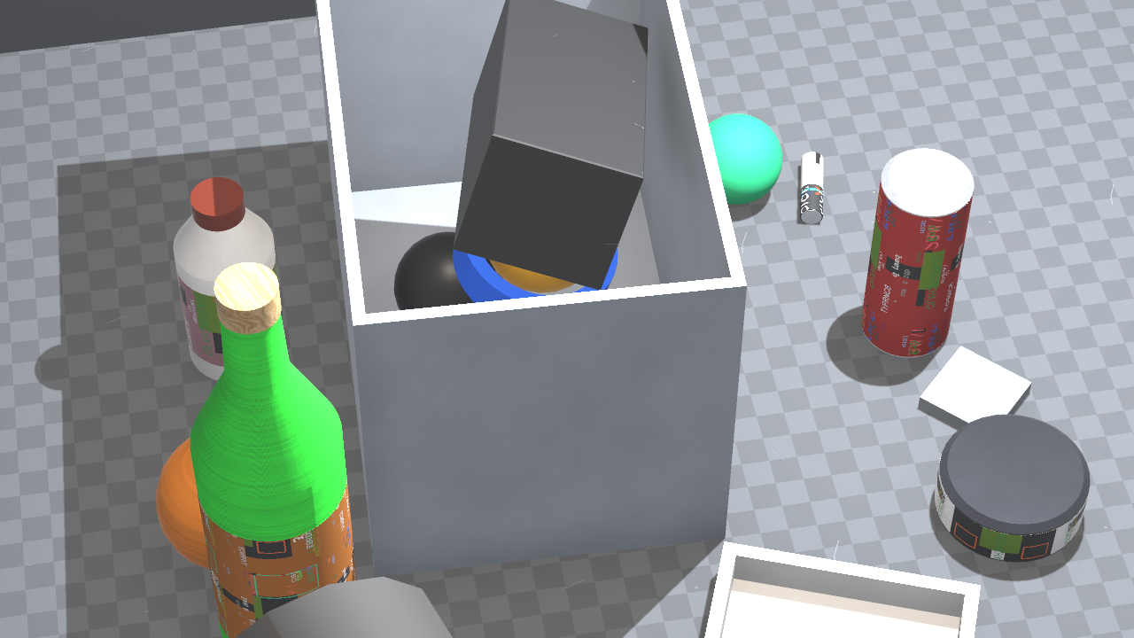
- Set the gripper width for the tile at x=973, y=390: how wide is it (meters)?
- Around 0.05 m
- depth of the box at x=555, y=141
Use meters.
- Around 1.40 m
- Which of the ball at x=746, y=157 and the bottle at x=267, y=463 is at the greater distance from the camera?
- The ball
- Measure the straight-line distance from the tile at x=973, y=390 to the ball at x=746, y=157. Use meters.
- Around 0.20 m
